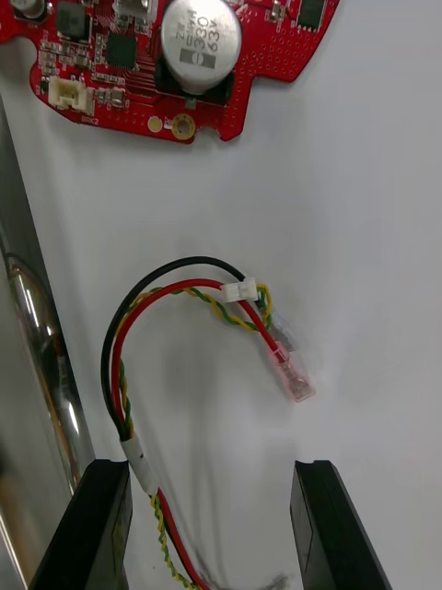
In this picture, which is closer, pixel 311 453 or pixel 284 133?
pixel 284 133

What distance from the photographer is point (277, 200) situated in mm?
99

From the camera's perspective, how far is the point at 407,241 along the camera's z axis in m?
0.100

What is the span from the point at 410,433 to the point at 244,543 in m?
0.074

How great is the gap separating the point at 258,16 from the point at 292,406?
4.23 inches

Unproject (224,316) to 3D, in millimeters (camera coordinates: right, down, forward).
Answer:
(3, 7, 109)

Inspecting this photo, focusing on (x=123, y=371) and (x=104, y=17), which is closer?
(x=104, y=17)

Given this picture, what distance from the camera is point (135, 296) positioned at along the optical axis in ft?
0.353

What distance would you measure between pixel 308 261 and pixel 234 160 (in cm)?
3.4

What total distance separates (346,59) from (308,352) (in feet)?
0.260

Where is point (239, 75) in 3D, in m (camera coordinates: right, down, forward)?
(0.006, -0.053, 0.087)

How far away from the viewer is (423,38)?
0.283 feet

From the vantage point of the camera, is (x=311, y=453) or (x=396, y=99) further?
(x=311, y=453)

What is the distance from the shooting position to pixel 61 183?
0.332 ft

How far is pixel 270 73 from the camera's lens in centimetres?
8.8

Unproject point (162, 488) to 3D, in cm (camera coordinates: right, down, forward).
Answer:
(-1.8, 7.0, 13.0)

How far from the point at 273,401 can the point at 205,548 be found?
0.070 meters

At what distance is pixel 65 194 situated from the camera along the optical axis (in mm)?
102

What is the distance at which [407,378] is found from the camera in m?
0.113

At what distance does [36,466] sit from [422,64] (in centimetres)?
15.5

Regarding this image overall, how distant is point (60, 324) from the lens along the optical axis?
0.114 m
